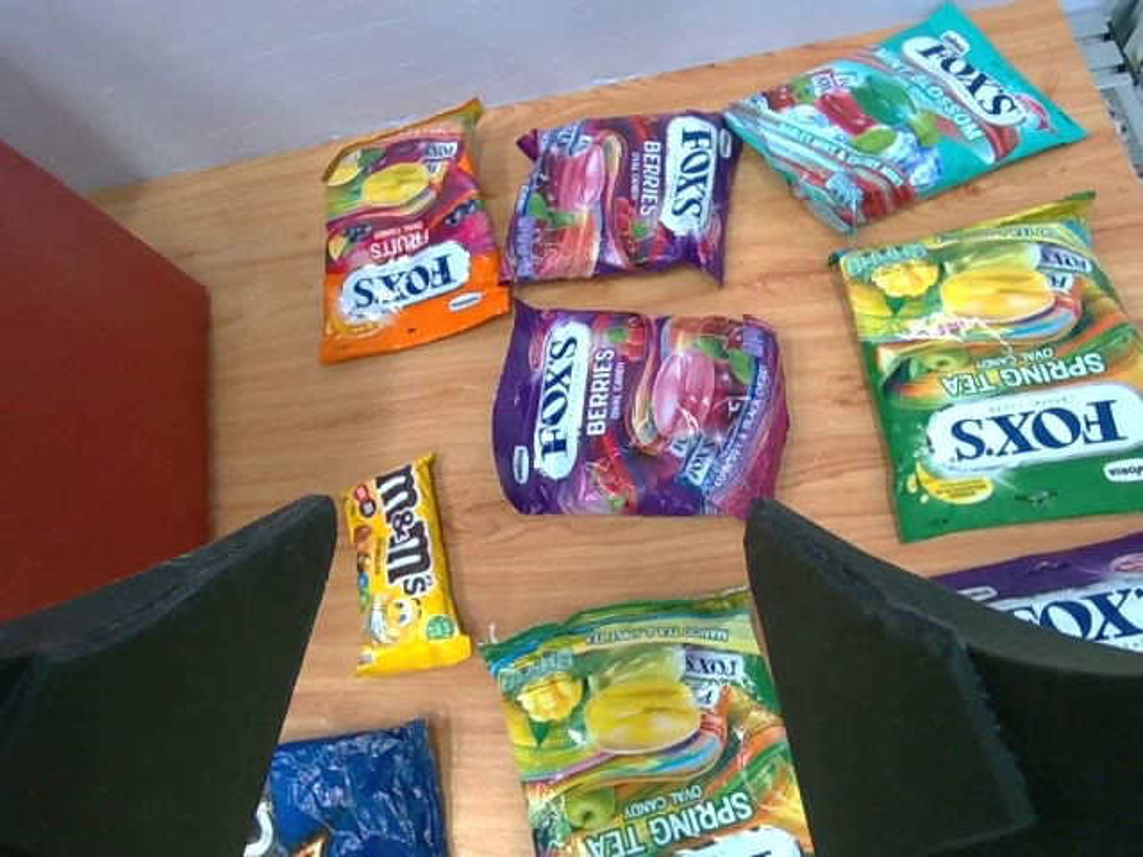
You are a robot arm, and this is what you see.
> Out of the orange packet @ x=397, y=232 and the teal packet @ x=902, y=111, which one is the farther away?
The orange packet
